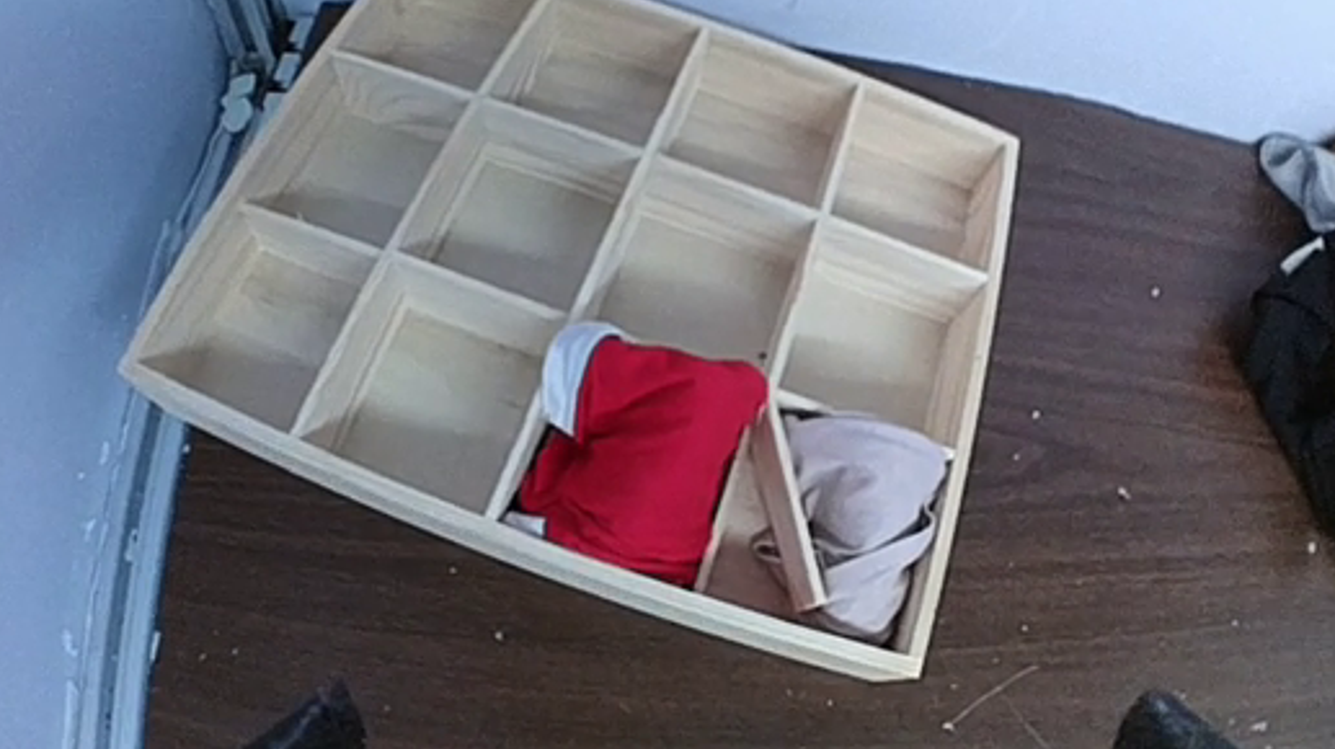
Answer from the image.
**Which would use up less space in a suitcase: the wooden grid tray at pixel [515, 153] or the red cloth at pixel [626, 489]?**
the red cloth

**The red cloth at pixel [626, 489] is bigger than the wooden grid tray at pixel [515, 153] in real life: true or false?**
false

